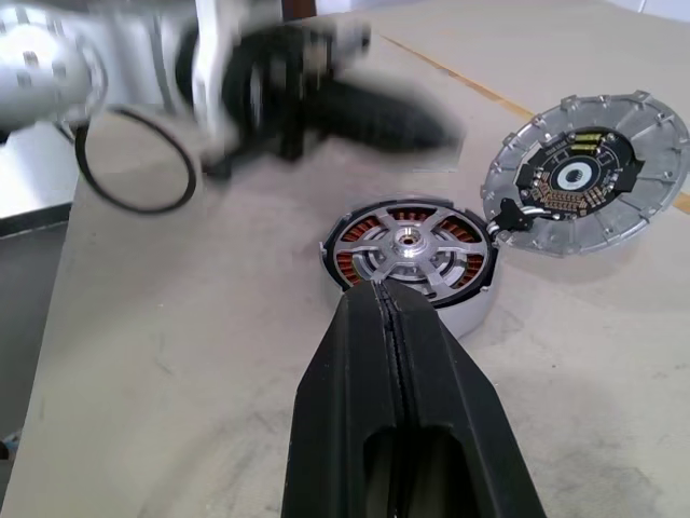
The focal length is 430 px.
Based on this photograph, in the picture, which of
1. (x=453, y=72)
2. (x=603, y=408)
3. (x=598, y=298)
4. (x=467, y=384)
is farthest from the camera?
(x=453, y=72)

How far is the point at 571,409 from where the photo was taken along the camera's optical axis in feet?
0.577

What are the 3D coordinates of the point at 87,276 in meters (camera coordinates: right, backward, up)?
(-0.154, -0.260, -0.011)

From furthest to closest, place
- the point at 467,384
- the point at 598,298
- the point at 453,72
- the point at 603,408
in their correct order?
the point at 453,72, the point at 598,298, the point at 603,408, the point at 467,384

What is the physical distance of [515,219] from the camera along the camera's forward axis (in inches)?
8.53

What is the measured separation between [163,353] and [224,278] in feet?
0.182

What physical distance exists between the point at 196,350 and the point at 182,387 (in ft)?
0.069

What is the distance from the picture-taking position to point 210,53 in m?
0.181

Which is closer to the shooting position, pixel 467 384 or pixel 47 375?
pixel 467 384

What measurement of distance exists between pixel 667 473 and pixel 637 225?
9.9 cm

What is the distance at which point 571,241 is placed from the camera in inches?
7.83

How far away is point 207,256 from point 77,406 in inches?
4.21

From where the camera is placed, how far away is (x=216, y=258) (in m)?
0.263

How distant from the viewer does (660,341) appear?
0.194m

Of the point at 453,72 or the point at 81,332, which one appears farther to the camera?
the point at 453,72

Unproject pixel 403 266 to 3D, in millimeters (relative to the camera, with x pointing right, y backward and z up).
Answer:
(33, -216, -4)

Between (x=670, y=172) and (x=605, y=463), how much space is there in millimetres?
126

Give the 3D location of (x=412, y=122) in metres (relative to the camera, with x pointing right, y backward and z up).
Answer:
(0.031, -0.178, 0.057)

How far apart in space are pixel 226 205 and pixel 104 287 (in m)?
0.097

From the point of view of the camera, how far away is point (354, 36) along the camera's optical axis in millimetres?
212

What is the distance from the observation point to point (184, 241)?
27.8 centimetres

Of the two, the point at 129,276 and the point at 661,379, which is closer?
the point at 661,379

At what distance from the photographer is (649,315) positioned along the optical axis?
0.673 feet
